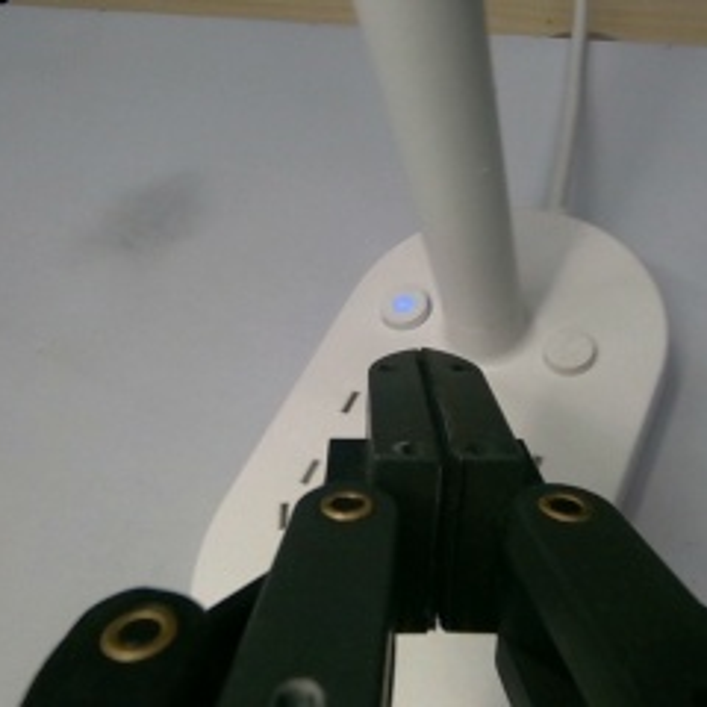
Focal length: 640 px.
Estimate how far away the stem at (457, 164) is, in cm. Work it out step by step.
True span ≈ 2.0 cm
Edges: (409, 179), (502, 151)
Span in pixels = √((502 - 409)² + (179 - 151)²) = 97 px
Distance from the camera = focal length × true span / span in pixels = 640 × 2.0 / 97 = 13.2 cm
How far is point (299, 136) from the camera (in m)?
0.315
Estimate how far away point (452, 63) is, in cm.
11.3
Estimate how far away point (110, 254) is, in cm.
31.1
